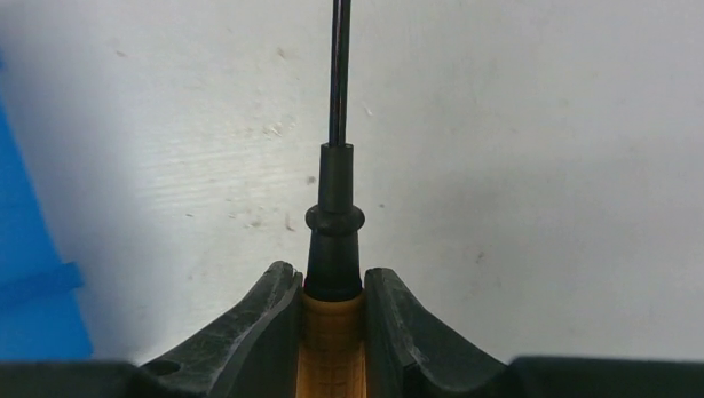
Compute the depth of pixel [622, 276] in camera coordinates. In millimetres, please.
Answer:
I'd estimate 281mm.
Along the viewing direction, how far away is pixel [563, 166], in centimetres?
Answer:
About 27.9cm from the camera.
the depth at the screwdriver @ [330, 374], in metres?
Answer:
I'd say 0.126m.
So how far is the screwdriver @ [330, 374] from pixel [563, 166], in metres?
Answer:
I'd say 0.206m.
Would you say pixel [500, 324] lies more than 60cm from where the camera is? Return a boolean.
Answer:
False
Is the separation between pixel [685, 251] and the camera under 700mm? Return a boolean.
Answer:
True
